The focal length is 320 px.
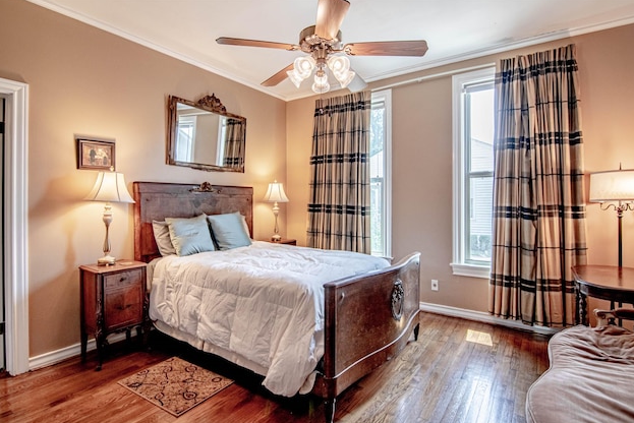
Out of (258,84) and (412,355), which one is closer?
(412,355)

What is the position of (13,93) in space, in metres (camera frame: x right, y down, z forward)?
(-2.22, -0.87, 2.37)

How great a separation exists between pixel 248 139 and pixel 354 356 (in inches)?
127

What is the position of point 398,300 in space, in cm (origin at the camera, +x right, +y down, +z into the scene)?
(61, 67, 242)

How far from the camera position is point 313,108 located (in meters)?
4.63

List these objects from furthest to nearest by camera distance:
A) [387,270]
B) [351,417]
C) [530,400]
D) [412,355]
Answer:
[412,355], [387,270], [351,417], [530,400]

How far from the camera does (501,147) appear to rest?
10.5 feet

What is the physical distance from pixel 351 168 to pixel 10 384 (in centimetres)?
367

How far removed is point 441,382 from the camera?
229 centimetres

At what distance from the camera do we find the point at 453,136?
11.6 feet

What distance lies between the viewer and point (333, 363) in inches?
71.2

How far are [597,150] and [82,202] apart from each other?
455 centimetres

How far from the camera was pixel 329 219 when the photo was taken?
14.2 ft

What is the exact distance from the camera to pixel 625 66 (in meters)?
2.76

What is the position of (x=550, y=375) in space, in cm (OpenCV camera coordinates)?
(99, 70, 136)

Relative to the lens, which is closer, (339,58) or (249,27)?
(339,58)

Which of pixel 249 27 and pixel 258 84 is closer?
pixel 249 27

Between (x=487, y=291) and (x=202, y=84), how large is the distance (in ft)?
12.8

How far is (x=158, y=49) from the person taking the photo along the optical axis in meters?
3.28

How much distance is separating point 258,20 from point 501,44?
239cm

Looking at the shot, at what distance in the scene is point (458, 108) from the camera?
11.6 ft

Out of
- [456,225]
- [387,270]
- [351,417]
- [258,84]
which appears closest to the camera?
[351,417]

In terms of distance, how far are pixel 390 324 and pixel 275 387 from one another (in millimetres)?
923
